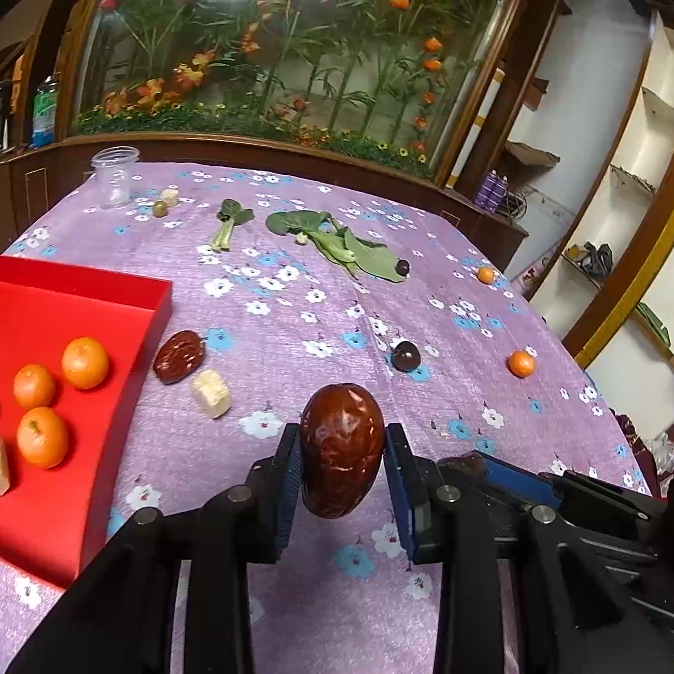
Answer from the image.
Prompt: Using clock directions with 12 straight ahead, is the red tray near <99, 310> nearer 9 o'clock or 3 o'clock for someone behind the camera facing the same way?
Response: 9 o'clock

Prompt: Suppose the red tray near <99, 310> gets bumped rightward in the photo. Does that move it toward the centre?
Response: yes

